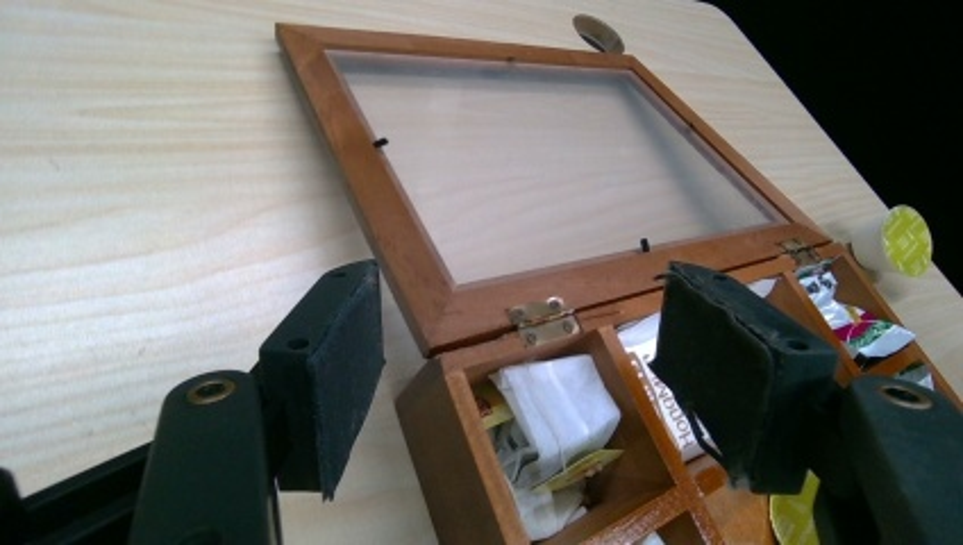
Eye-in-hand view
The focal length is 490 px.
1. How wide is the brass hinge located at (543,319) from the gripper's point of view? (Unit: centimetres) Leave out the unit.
1.4
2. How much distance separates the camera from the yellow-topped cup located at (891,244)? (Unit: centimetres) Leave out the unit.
35.2
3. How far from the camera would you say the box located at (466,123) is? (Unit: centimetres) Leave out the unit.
28.1
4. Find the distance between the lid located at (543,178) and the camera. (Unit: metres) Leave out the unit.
0.284
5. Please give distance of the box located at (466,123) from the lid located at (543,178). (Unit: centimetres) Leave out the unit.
5.4
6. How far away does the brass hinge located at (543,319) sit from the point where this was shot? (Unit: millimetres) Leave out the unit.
168
